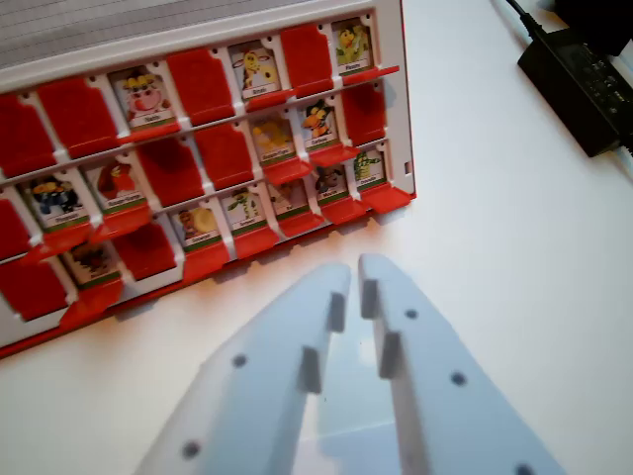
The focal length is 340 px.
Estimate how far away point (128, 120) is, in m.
0.185
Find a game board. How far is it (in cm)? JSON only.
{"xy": [391, 119], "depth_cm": 23.1}
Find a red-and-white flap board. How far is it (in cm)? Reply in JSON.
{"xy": [213, 148], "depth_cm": 20.0}
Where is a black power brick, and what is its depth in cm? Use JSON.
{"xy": [584, 74], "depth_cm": 29.7}
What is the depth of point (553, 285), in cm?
25.3
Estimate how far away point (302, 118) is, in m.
0.219
